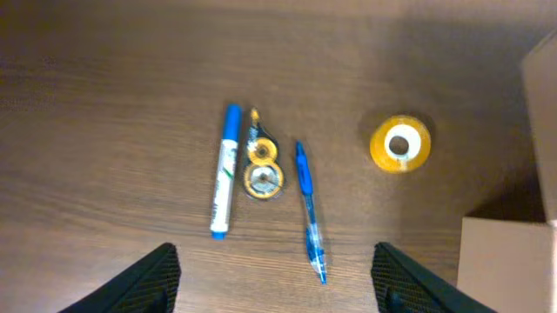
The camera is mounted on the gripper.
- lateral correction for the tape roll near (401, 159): right
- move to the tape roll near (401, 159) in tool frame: right 12 cm; down 5 cm; forward 18 cm
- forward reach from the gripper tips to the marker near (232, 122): 22 cm
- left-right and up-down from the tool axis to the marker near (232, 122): left 5 cm; down 3 cm
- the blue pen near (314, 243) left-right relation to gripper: right
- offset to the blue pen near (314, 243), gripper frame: right 4 cm; down 13 cm; forward 15 cm
